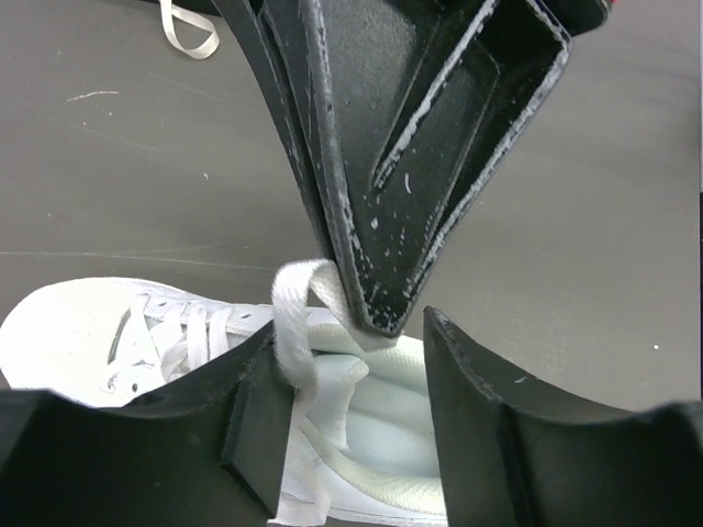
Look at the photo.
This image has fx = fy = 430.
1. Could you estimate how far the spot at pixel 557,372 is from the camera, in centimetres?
about 27.7 centimetres
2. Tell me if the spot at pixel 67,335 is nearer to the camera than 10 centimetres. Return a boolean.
false
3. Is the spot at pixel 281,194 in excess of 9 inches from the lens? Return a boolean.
true
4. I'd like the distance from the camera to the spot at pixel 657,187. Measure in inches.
about 13.7 inches
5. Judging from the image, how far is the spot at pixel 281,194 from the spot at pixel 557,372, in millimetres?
about 229 millimetres
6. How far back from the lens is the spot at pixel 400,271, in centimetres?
about 10.1 centimetres
